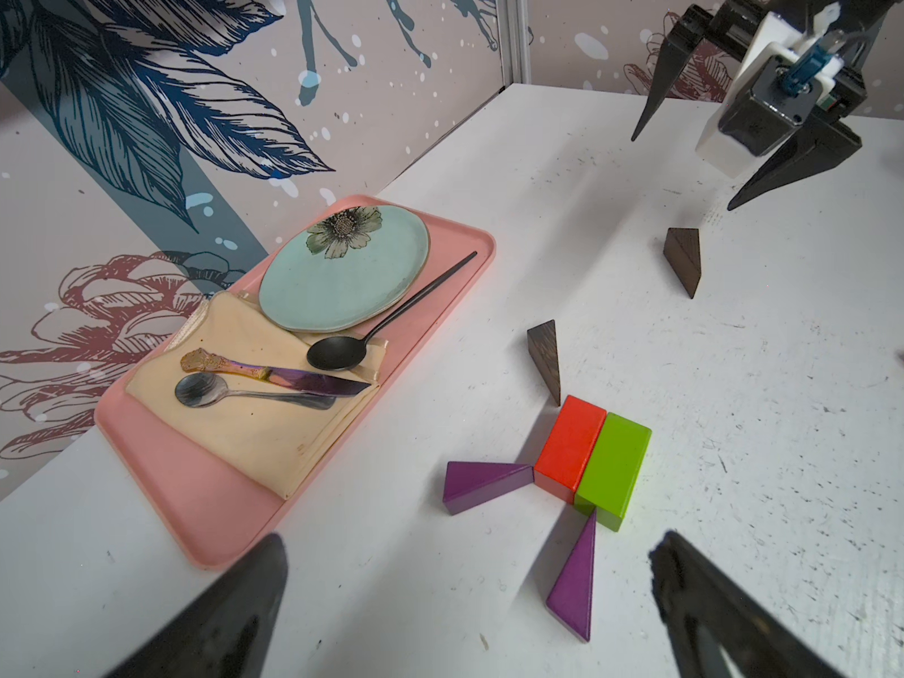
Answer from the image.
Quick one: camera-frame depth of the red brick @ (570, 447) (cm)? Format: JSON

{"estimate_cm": 25.6}

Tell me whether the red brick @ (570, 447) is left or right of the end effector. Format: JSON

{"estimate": "right"}

